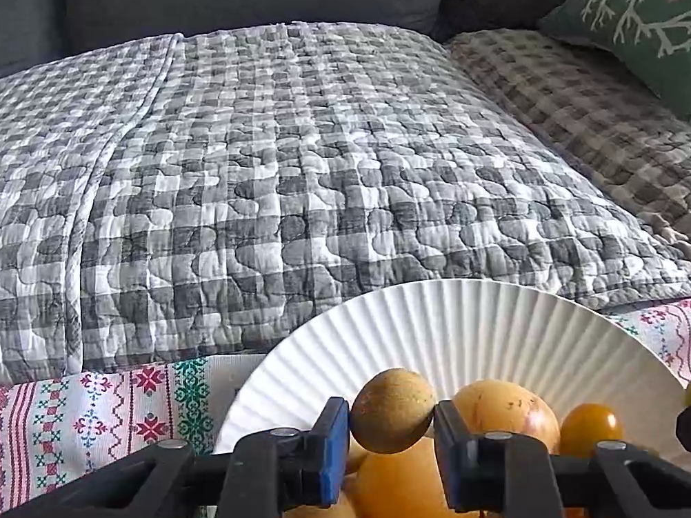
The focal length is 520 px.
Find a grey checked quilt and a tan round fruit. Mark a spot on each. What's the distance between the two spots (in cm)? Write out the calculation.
Grey checked quilt: at (165, 198), depth ≈ 27.7 cm
Tan round fruit: at (388, 419), depth ≈ 14.4 cm
Difference in the image plane ≈ 15.9 cm
Depth difference = 27.7 - 14.4 = 13.3 cm
Distance = sqrt(difference in the image plane^2 + depth difference^2) = sqrt(15.9^2 + 13.3^2) = 20.7 cm
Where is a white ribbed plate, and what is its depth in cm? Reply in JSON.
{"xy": [457, 332], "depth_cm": 24.7}
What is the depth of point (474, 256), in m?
0.278
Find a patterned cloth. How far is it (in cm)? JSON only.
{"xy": [35, 432], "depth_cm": 20.5}
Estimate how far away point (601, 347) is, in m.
0.237
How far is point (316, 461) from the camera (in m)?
0.101
